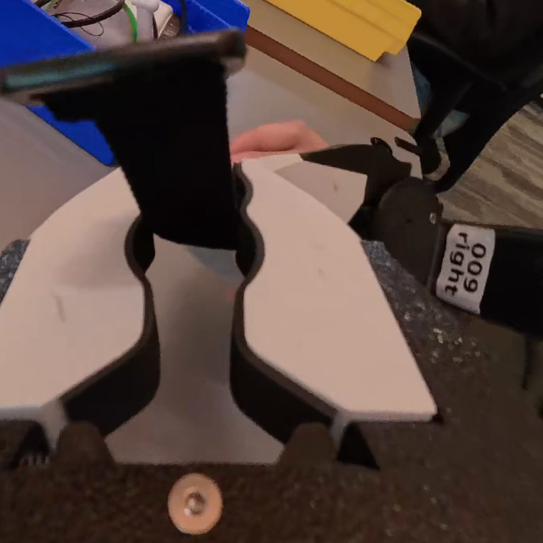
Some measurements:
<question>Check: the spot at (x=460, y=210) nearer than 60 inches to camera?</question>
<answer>No.</answer>
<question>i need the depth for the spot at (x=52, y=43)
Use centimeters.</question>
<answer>The spot at (x=52, y=43) has a depth from the camera of 27.2 centimeters.</answer>
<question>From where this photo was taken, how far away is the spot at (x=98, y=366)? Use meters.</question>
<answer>Relative to the camera, the spot at (x=98, y=366) sits at a depth of 0.067 meters.</answer>
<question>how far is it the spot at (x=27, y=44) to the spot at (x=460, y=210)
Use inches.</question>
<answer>A straight line from the spot at (x=27, y=44) to the spot at (x=460, y=210) would be 88.0 inches long.</answer>
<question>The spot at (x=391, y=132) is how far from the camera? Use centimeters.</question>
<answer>Looking through the camera, the spot at (x=391, y=132) is about 64.6 centimeters away.</answer>
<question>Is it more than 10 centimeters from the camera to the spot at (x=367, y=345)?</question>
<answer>No.</answer>
